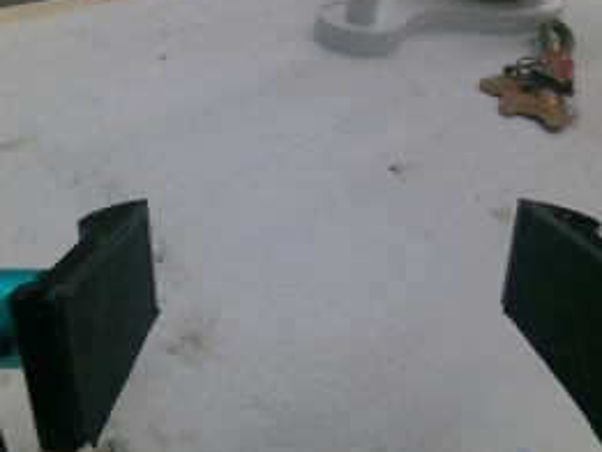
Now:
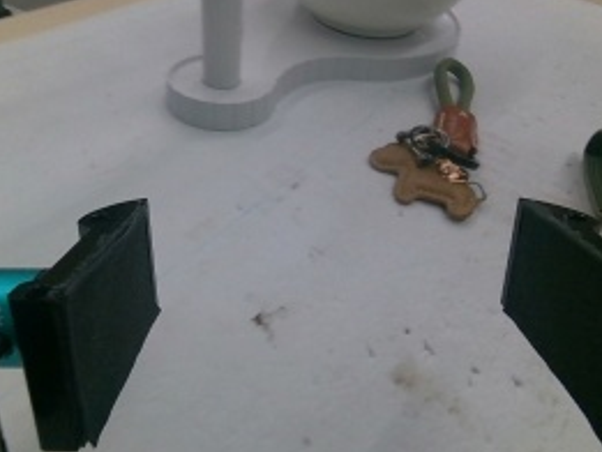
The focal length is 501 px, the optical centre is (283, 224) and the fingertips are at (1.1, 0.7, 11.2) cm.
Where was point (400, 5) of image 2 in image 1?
out of view
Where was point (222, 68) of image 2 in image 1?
[363, 8]
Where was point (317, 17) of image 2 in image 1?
out of view
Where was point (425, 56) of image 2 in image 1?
[532, 15]
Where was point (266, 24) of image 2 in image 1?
out of view
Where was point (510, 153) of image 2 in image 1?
out of view
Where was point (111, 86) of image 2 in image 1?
[270, 20]
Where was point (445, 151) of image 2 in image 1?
[546, 78]
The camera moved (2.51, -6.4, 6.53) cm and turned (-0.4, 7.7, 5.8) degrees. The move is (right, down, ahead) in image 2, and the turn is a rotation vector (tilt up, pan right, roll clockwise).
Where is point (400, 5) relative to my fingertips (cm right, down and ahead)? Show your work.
In image 1: out of view, so can't triangulate
Depth by eye ≈ 29.0 cm
Right of the camera = (x − centre x) × depth / focal length = (400 − 283) × 29.0 / 501 = 6.8 cm
Down from the camera = (y − centre y) × depth / focal length = (5 − 224) × 29.0 / 501 = -12.7 cm
Offset = (right, down, depth) − fingertips = (6.8, -12.7, 29.0) − (1.1, 0.7, 11.2) = (5.7, -13.4, 17.8) cm
If I closed now, would that point be between the fingertips? no
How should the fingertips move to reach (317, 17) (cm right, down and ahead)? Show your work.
In image 1: out of view, so can't triangulate
Depth by eye ≈ 32.0 cm
Right of the camera = (x − centre x) × depth / focal length = (317 − 283) × 32.0 / 501 = 2.2 cm
Down from the camera = (y − centre y) × depth / focal length = (17 − 224) × 32.0 / 501 = -13.2 cm
Offset = (right, down, depth) − fingertips = (2.2, -13.2, 32.0) − (1.1, 0.7, 11.2) = (1.1, -13.9, 20.8) cm
If I closed now, would that point be between the fingertips? no
